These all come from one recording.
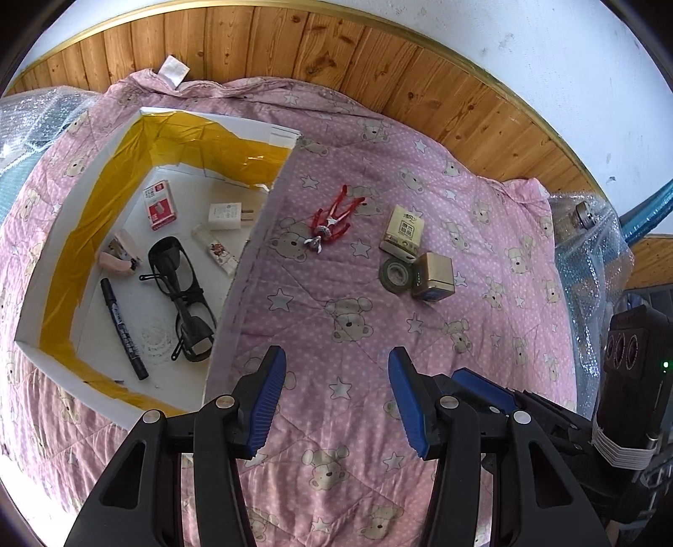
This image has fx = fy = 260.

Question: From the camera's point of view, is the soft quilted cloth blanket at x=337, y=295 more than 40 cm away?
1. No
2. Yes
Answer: 1.

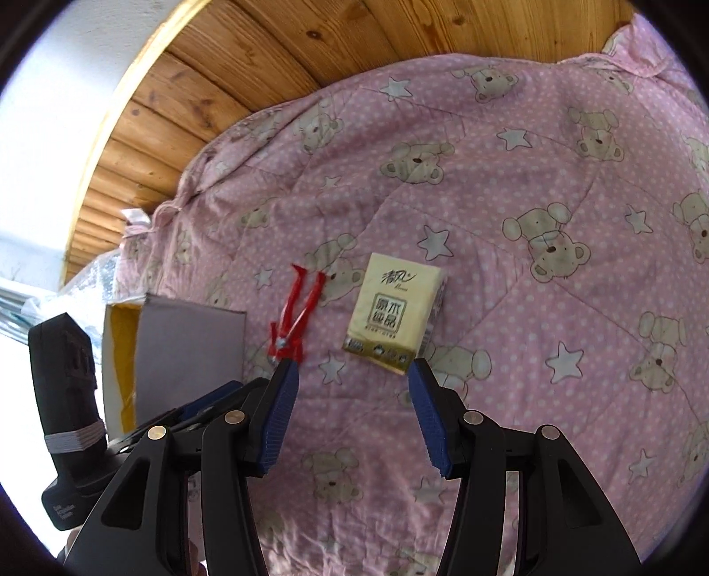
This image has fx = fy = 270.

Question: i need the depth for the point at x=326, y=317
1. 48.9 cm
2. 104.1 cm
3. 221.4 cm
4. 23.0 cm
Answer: 4.

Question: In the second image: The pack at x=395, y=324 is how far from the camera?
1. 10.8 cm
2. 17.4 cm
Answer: 2.

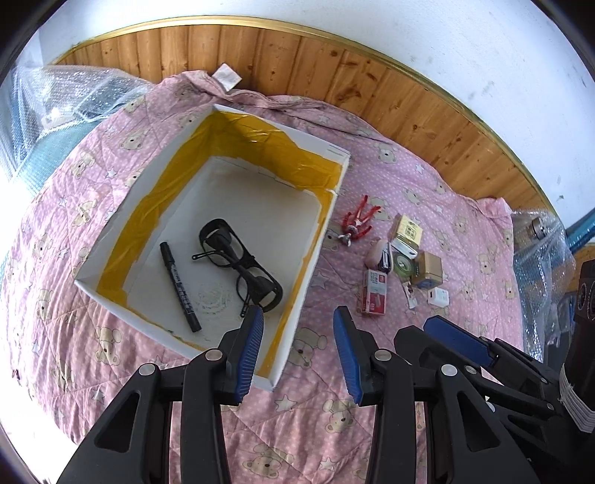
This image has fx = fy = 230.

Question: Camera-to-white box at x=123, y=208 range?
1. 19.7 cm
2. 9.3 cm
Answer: 1.

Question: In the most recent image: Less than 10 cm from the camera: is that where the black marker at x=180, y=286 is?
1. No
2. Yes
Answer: 1.

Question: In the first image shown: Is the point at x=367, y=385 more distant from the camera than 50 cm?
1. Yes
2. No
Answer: 2.

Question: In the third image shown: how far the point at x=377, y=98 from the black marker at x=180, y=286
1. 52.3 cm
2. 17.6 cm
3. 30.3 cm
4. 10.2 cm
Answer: 1.

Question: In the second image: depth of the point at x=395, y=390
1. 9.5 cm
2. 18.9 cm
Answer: 2.

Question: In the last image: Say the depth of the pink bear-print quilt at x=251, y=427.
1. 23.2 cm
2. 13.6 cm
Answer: 1.

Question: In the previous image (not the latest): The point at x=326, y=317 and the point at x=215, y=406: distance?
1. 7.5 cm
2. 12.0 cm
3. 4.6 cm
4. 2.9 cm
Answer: 2.

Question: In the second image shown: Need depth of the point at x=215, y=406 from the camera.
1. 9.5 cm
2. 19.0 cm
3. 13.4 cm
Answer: 3.

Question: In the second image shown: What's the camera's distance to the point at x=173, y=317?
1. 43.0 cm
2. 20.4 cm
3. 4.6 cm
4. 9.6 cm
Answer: 2.

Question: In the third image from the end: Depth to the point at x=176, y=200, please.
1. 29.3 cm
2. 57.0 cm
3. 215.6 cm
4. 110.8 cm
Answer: 1.

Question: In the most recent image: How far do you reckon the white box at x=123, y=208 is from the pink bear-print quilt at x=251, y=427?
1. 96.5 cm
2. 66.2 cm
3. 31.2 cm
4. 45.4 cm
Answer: 3.

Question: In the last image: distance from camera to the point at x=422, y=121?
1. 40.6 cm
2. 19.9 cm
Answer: 1.

